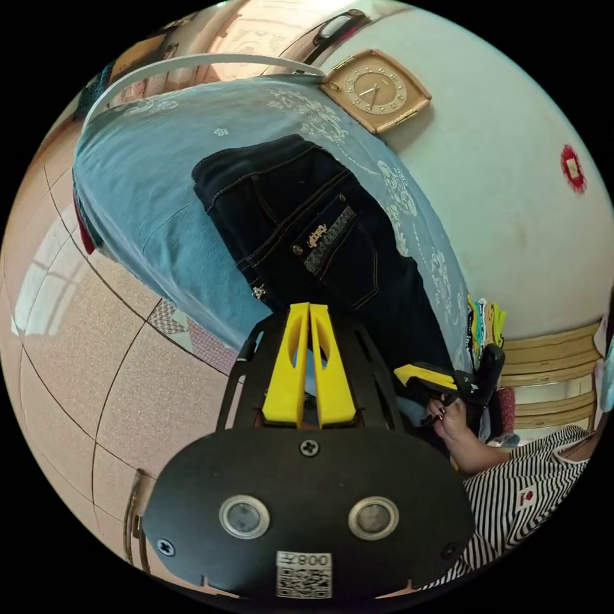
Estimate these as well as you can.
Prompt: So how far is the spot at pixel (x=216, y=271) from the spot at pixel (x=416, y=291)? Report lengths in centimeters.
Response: 49.1 cm

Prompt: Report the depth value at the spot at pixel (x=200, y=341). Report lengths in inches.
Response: 31.3 in

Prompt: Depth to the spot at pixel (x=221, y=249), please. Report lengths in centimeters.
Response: 20.8 cm

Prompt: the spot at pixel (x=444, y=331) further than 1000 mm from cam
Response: no

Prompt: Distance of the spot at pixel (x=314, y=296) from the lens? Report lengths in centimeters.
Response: 24.4 cm

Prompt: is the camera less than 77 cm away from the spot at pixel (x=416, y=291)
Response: yes

